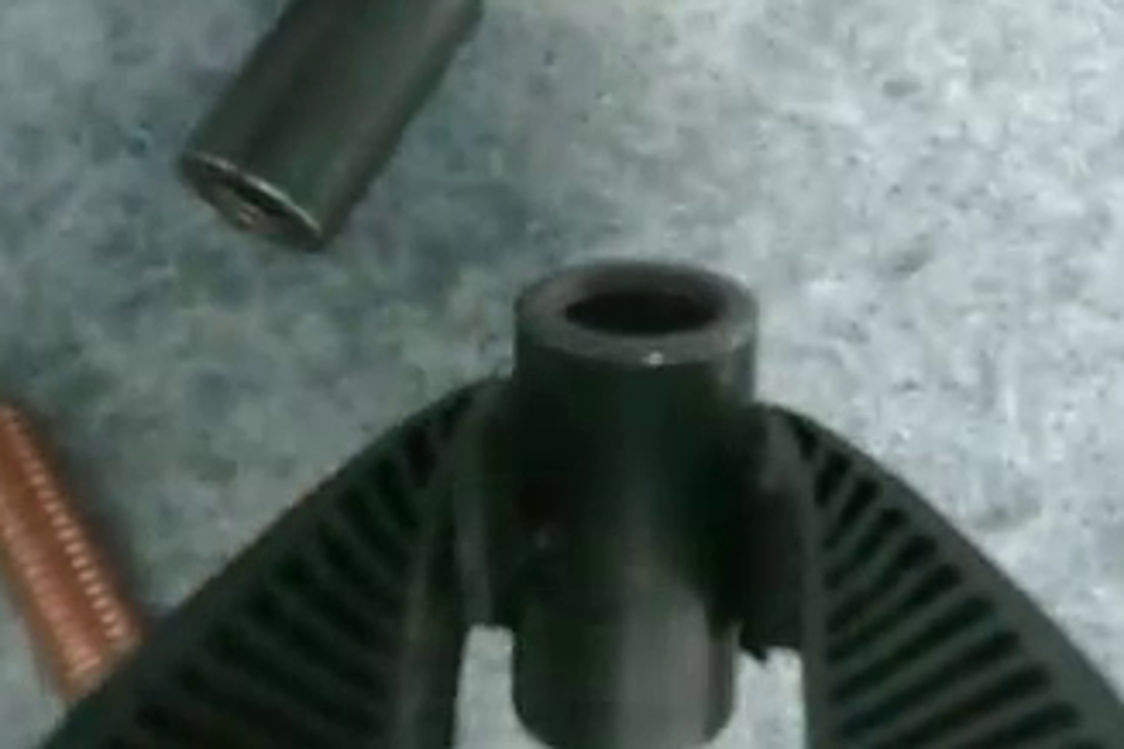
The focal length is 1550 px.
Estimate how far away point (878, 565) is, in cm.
10.6
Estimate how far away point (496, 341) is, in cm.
17.2
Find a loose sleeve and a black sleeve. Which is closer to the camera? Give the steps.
Loose sleeve: at (338, 94), depth ≈ 16.2 cm
Black sleeve: at (627, 616), depth ≈ 11.8 cm
Depths: 11.8 < 16.2
Closer to the camera: black sleeve
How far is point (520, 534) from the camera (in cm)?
11.9
